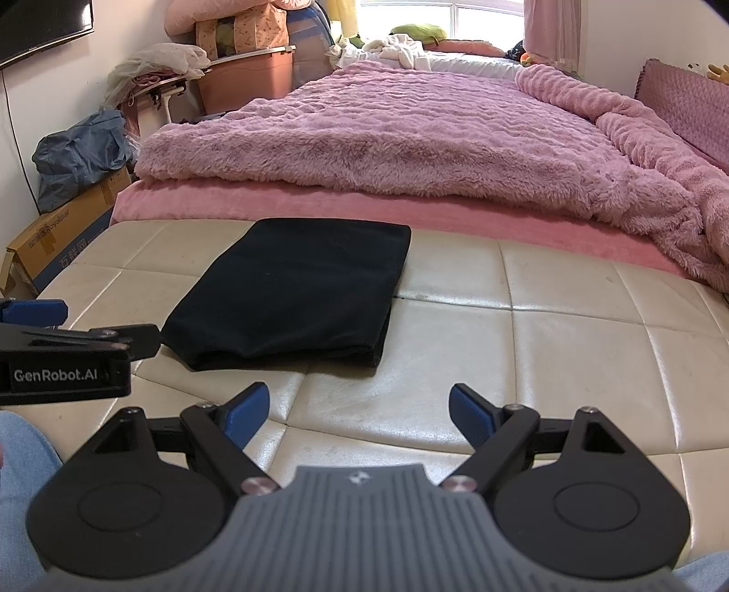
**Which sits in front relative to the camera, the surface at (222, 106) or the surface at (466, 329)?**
the surface at (466, 329)

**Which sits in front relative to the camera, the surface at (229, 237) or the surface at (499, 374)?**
the surface at (499, 374)

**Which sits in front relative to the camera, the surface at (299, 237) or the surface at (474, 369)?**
the surface at (474, 369)

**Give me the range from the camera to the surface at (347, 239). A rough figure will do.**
44 cm

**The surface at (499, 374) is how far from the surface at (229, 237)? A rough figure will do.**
44 cm

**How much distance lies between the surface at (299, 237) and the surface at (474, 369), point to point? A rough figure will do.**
29 cm

